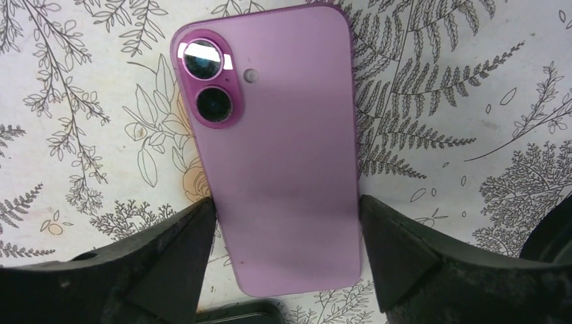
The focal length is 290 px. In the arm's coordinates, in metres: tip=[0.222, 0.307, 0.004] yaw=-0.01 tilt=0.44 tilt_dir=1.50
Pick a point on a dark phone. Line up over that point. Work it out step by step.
Dark phone: pixel (249, 310)
Where the gripper would land: (287, 201)
Offset right in the picture ≈ -0.024 m
Offset up in the picture ≈ -0.075 m
Picture right, in the arm's axes = (cos(yaw), sin(yaw)) = (cos(-0.01), sin(-0.01)) = (1.000, -0.010)
Picture up, in the arm's axes = (-sin(yaw), cos(yaw)) = (0.010, 1.000)
Move = offset right × picture right + offset up × picture up = -0.024 × (1.000, -0.010) + (-0.075) × (0.010, 1.000) = (-0.025, -0.075) m
Goal = tip + move = (0.222, 0.307) + (-0.025, -0.075) = (0.197, 0.232) m
Length of the move = √((-0.025)² + (-0.075)²) = 0.079 m
Lined up already (within 0.02 m)? 0.079 ≥ 0.02, so no
